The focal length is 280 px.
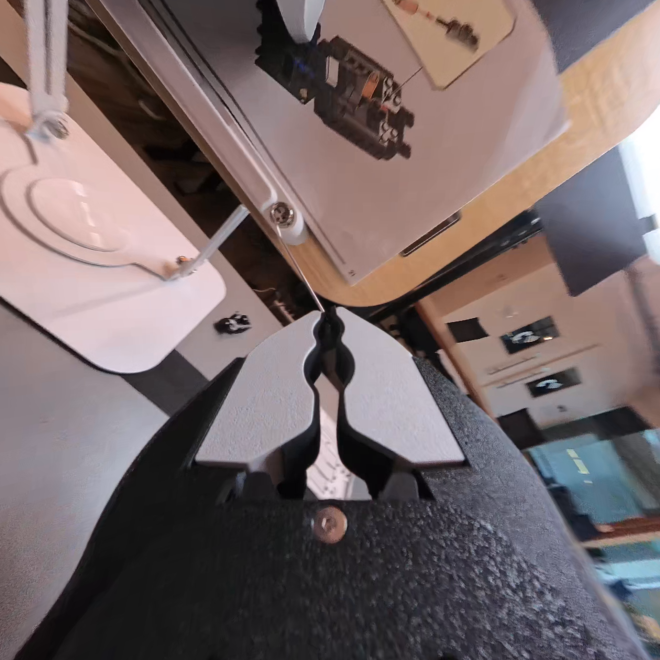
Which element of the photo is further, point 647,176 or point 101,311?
point 647,176

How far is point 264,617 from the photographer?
0.04 metres

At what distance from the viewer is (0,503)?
0.12 meters

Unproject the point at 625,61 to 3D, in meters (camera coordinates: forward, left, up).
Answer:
(0.135, -0.144, 0.131)

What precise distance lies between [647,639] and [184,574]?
6.50 m

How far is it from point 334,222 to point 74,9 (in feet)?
8.28

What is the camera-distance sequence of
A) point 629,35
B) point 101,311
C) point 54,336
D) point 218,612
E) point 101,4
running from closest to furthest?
1. point 218,612
2. point 101,4
3. point 629,35
4. point 54,336
5. point 101,311

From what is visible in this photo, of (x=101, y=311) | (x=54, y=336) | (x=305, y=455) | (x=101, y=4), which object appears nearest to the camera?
(x=305, y=455)

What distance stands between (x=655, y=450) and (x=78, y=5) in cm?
807.1

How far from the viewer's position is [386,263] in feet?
0.52

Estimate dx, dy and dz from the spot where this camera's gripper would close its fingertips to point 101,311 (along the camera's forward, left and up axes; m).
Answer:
(0.051, 0.161, 0.005)

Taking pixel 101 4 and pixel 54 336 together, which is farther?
pixel 54 336

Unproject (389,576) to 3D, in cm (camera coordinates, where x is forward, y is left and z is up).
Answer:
(4.3, -0.9, -3.9)

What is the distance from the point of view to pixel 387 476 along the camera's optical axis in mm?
68

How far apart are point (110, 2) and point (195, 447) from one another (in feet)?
0.51

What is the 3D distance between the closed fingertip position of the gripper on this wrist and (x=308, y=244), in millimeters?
38

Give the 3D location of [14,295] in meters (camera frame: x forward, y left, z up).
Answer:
(0.161, 0.183, 0.020)

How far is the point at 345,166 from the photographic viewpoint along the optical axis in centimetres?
12.5

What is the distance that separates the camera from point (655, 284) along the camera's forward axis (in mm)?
3718

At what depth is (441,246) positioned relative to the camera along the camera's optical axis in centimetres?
16.0

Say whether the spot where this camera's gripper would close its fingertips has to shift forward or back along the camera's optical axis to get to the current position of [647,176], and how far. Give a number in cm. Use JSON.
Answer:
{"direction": "forward", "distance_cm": 9.7}

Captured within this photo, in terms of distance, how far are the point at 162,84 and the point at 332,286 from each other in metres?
0.11

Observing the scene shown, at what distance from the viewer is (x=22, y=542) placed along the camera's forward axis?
0.12 meters

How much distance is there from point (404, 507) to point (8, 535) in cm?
18.2

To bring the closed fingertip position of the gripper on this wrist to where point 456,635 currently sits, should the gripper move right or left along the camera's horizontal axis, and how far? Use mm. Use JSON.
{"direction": "right", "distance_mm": 18}

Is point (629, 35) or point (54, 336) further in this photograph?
point (54, 336)

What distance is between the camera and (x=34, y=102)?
0.634 feet
